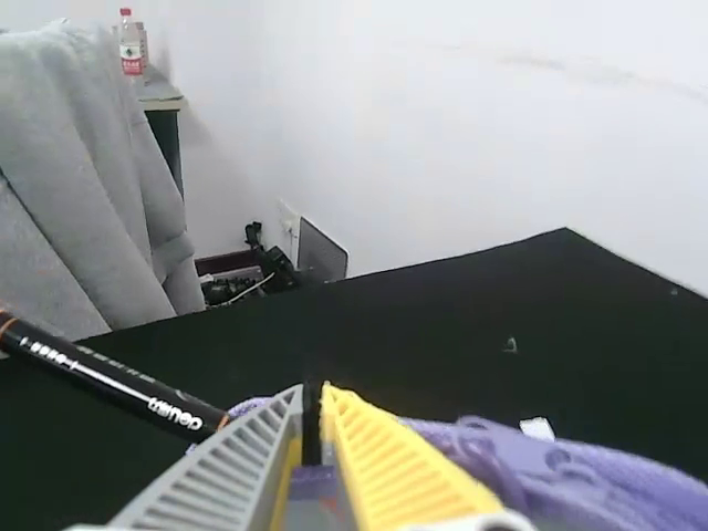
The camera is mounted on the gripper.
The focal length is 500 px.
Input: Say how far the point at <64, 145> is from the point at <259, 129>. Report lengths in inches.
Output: Around 45.7 in.
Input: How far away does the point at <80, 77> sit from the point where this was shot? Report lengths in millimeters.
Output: Around 443 mm.
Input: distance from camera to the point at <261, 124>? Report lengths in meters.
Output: Around 1.525 m.
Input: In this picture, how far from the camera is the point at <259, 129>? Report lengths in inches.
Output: Around 60.3 in.
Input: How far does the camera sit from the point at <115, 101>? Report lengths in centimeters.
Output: Around 50.3 cm.
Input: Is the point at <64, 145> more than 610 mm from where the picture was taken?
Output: No.
